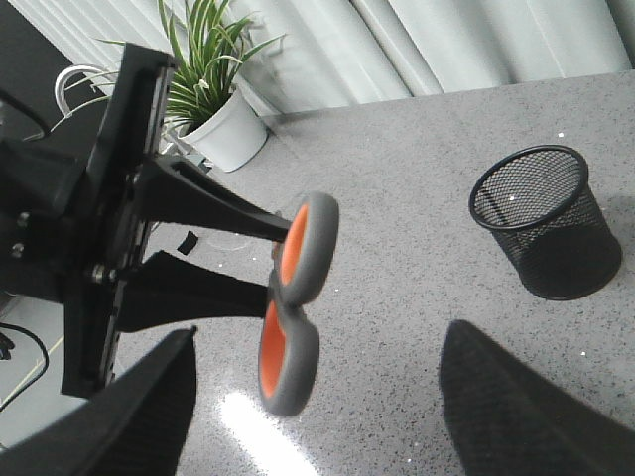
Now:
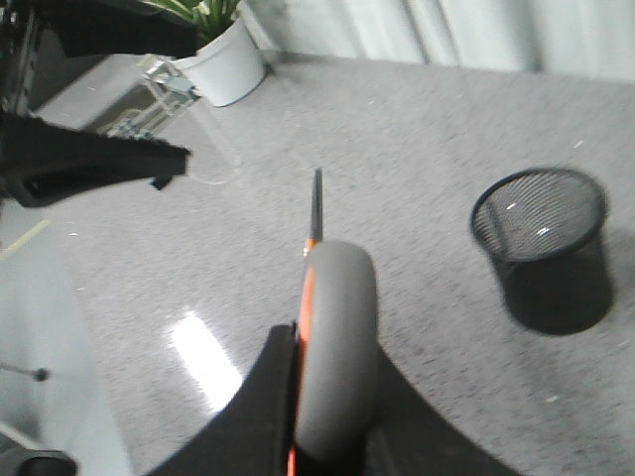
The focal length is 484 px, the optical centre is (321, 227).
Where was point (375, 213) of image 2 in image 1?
[388, 231]
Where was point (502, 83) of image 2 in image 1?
[483, 99]
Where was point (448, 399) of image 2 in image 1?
hidden
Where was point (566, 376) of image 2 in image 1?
[592, 331]
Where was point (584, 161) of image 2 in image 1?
[571, 146]
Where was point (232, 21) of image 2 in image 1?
[230, 94]
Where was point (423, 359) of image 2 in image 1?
hidden
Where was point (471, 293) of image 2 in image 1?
[491, 279]
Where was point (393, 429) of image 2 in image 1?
on the gripper
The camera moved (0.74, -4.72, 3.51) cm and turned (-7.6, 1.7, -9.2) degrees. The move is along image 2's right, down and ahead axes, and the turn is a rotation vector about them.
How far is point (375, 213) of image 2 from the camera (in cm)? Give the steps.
In image 1: (388, 231)
Lens distortion: small
Corrected for the turn = (388, 231) rotated by (7.6, -1.7, 9.2) degrees = (377, 176)
Disparity in y = 176 - 213 = -37 px
Pixels from centre = 176 - 227 = -51 px
Depth = (focal length * move down - pixels from centre * move ahead) / disparity = (484 * (-4.72) - (-51) * 3.51) / (-37) = (-2284.48 - (-179.01)) / (-37) = -2105.47 / (-37) = 56.9 cm
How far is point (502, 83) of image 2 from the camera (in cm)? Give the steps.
In image 1: (483, 99)
Lens distortion: small
Corrected for the turn = (483, 99) rotated by (7.6, -1.7, 9.2) degrees = (498, 57)
Disparity in y = 57 - 83 = -26 px
Pixels from centre = 57 - 227 = -170 px
Depth = (focal length * move down - pixels from centre * move ahead) / disparity = (484 * (-4.72) - (-170) * 3.51) / (-26) = (-2284.48 - (-596.7)) / (-26) = -1687.78 / (-26) = 64.9 cm
